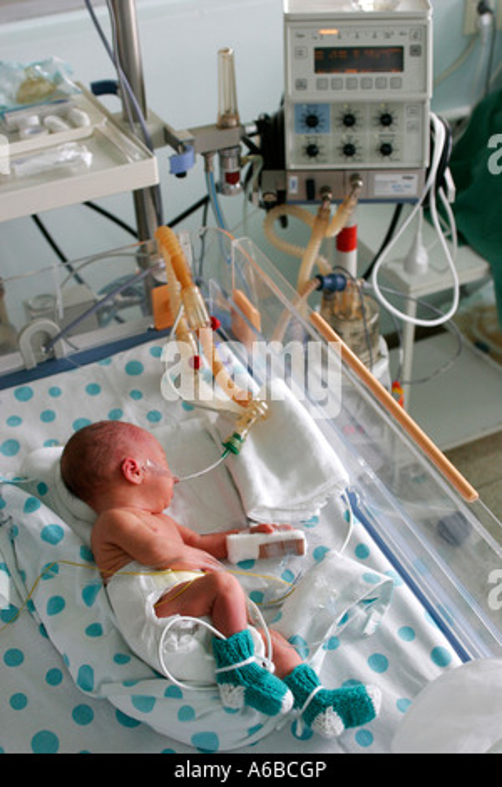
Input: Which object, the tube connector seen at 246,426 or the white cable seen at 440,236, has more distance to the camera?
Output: The white cable
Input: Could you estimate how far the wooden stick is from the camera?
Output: 1.4 meters
